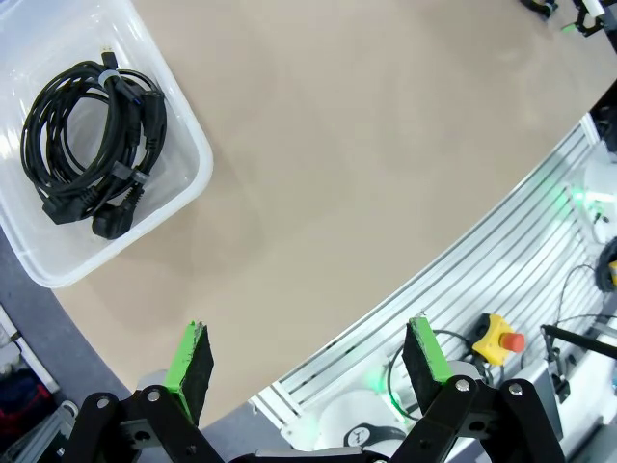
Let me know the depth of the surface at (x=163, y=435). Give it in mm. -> 77
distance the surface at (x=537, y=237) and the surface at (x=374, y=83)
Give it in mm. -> 530
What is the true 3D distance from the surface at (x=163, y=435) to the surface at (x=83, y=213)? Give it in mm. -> 305
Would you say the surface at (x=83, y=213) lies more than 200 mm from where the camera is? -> yes
